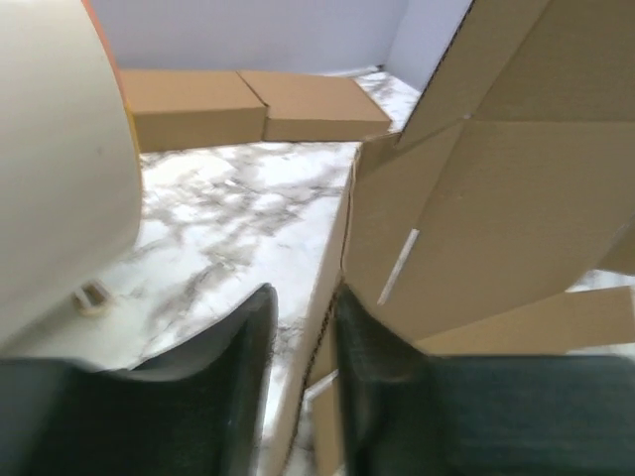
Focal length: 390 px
**From the camera's view, which side of the cream drum, right or left, is nearer to the gripper?**
Right

**After the wrist spins the camera 180 degrees about its viewing axis, where does the box @ column 184, row 109 appear, left or right?**
Right

